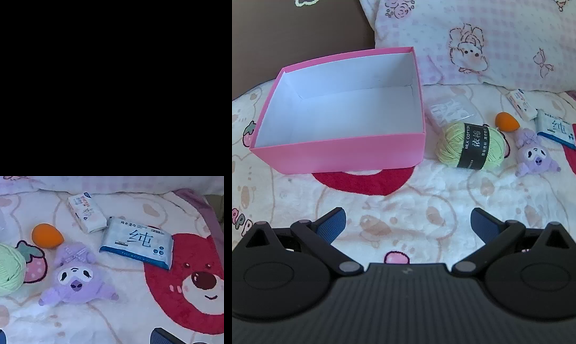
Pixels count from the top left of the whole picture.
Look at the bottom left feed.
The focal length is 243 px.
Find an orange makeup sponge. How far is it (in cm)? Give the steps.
Pixel: (46, 236)
Edge pixels: (35, 226), (56, 247)
Span in pixels = sqrt((56 - 35)^2 + (247 - 226)^2) = 30 px
True span ≈ 4.7 cm
Depth = focal length * true span / span in pixels = 243 * 4.7 / 30 = 38.1 cm
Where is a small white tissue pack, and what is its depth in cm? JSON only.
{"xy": [87, 211], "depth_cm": 41.2}
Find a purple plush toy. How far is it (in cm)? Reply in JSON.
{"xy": [76, 279], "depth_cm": 33.1}
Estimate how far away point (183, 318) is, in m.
0.34
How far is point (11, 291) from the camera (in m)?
0.32
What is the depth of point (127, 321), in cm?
33.8
